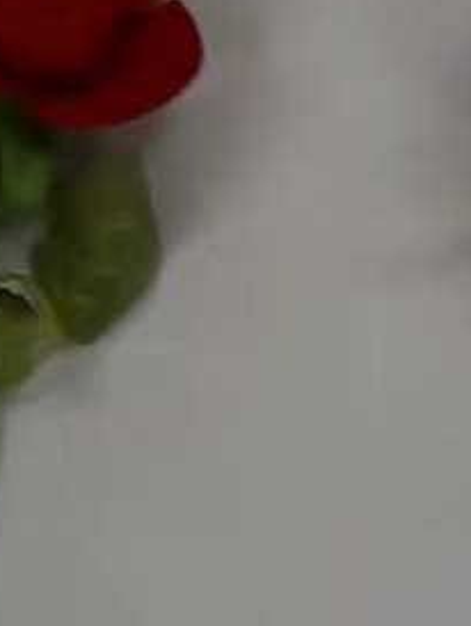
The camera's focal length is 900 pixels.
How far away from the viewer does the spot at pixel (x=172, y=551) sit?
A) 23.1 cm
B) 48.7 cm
A)
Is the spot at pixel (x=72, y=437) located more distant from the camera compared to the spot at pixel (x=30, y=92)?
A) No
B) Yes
B)
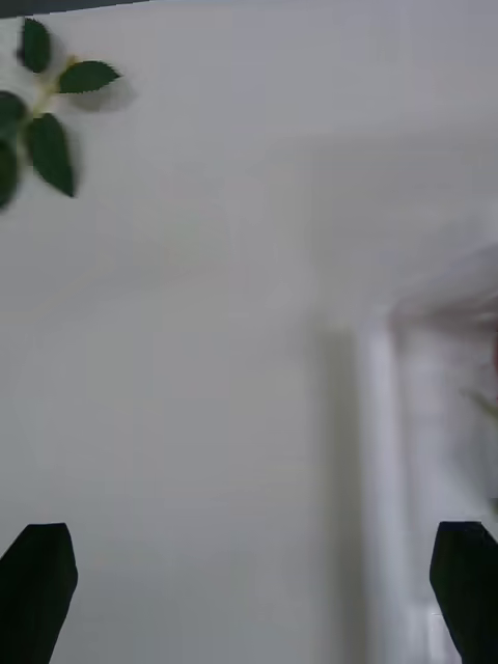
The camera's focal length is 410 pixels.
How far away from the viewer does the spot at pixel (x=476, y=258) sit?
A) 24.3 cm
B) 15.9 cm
A)
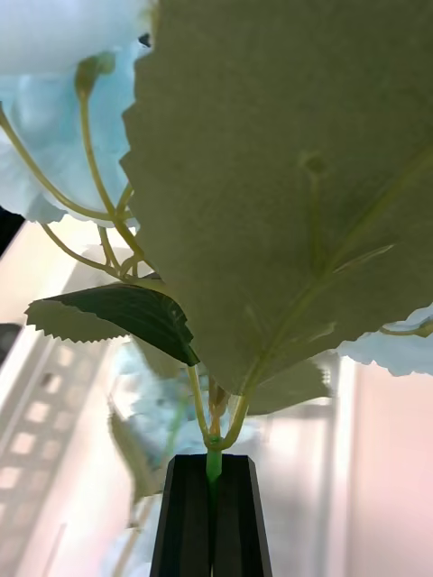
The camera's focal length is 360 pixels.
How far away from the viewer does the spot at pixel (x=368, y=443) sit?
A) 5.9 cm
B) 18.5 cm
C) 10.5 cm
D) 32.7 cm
D)
